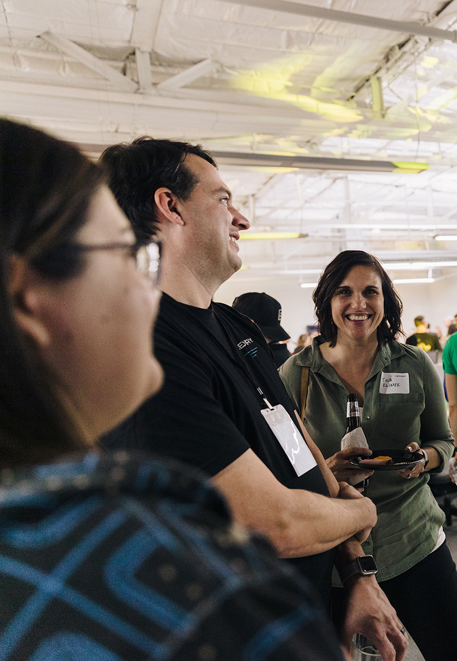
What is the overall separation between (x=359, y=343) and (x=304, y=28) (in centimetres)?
411

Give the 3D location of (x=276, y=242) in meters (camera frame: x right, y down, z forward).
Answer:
(1.56, -2.82, 14.09)

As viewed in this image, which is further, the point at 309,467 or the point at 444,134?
the point at 444,134

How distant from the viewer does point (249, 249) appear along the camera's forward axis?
46.3 ft

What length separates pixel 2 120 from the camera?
45 centimetres

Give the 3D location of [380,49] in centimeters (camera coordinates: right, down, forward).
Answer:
(176, -327, 510)

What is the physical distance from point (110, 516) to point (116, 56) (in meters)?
5.67

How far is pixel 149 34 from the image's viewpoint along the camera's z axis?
444cm

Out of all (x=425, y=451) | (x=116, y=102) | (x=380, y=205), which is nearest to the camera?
(x=425, y=451)

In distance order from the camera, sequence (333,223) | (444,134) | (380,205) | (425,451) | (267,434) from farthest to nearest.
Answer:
(380,205), (333,223), (444,134), (425,451), (267,434)

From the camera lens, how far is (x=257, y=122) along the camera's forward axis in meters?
5.03

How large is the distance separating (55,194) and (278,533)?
73 cm

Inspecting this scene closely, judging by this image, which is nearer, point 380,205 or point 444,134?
point 444,134

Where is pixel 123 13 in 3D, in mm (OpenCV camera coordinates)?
(-985, -2955, 4098)

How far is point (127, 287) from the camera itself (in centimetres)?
47

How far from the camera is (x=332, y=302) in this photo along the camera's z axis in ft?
6.53

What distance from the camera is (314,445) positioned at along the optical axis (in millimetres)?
1306

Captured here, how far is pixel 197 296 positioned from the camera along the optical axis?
116 centimetres

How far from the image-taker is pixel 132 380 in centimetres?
48

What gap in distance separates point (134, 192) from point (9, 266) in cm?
91

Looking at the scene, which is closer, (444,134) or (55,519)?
(55,519)

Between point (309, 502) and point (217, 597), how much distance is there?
0.71m

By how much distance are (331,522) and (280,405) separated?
29 centimetres
